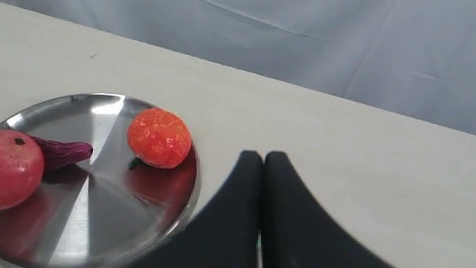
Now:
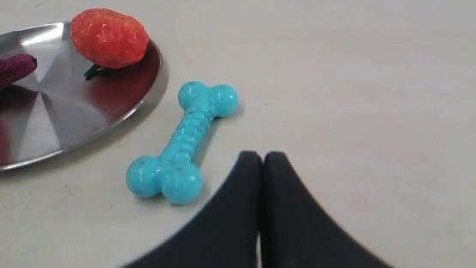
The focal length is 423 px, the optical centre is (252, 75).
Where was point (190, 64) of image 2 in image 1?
[221, 173]
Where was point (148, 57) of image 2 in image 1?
[187, 160]
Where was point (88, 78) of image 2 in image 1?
[132, 167]
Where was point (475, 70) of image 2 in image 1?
[461, 249]
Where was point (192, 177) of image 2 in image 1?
out of view
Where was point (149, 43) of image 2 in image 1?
[190, 144]
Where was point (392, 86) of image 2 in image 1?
[388, 250]
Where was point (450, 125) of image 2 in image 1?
out of view
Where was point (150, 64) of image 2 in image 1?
[187, 170]
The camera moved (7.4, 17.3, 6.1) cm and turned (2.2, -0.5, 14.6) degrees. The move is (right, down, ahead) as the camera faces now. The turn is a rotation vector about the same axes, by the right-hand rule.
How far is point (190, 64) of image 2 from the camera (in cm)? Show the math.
Match in image 1: (221, 173)
Lens distortion: small
With the camera's turn undone = (221, 173) rotated by (-2.2, 0.5, -14.6) degrees = (252, 194)
Disparity in y = 194 − 64 = 130 px
Pixels from centre = 194 − 75 = 119 px
Depth = (focal length × move down − pixels from centre × move ahead) / disparity = (423 × 17.3 − 119 × 6.1) / 130 = (7317.9 − 725.9) / 130 = 6592 / 130 = 50.7 cm
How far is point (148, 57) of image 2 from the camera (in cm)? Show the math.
Match in image 1: (187, 160)
Lens distortion: small
With the camera's turn undone = (187, 160) rotated by (-2.2, 0.5, -14.6) degrees = (216, 190)
Disparity in y = 190 − 57 = 133 px
Pixels from centre = 190 − 75 = 115 px
Depth = (focal length × move down − pixels from centre × move ahead) / disparity = (423 × 17.3 − 115 × 6.1) / 133 = (7317.9 − 701.5) / 133 = 6616.4 / 133 = 49.7 cm
